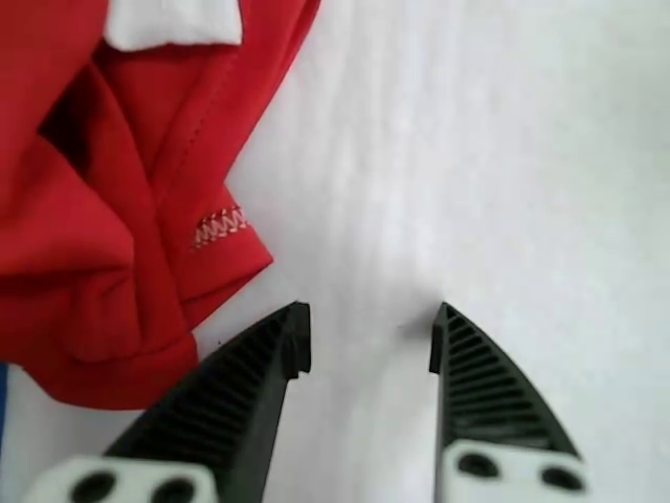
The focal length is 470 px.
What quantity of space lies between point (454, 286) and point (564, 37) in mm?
64

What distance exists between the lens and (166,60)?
11.2 centimetres

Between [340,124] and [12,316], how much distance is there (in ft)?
0.29

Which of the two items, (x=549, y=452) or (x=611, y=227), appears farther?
(x=611, y=227)

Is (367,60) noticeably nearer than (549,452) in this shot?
No

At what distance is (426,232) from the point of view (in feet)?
0.40

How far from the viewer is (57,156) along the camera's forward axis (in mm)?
93

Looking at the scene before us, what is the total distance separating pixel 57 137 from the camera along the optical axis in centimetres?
10.8

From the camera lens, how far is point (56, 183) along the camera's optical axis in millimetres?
91

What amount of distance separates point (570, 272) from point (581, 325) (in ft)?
0.04

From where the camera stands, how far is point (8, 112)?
7.1 centimetres

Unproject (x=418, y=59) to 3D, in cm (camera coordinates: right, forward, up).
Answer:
(2.0, 11.6, 4.7)

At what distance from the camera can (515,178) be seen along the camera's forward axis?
116 mm

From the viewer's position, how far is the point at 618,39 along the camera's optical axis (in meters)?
0.11

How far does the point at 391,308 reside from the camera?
0.412 feet

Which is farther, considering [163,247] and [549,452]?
[163,247]

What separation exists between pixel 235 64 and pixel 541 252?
0.09 meters

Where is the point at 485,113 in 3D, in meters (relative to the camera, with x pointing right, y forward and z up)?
(0.036, 0.115, 0.034)

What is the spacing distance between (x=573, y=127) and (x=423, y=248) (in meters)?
0.04

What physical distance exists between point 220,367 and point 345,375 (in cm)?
4.2

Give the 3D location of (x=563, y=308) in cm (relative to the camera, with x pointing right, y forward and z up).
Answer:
(5.7, 11.8, -1.4)
